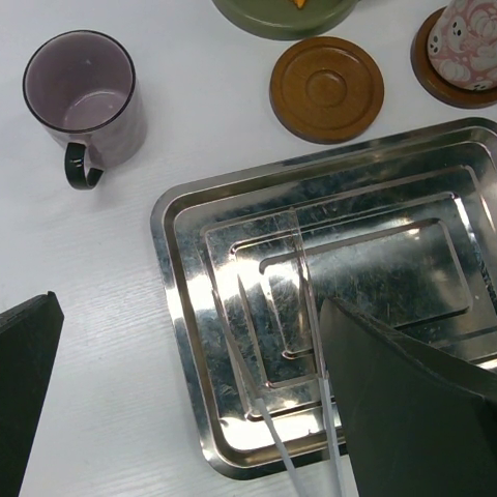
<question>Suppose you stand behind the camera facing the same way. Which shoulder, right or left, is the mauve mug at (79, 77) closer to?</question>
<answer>left</answer>
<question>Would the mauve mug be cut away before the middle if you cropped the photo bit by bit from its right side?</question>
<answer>no</answer>
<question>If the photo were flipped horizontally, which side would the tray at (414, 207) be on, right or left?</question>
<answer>left</answer>
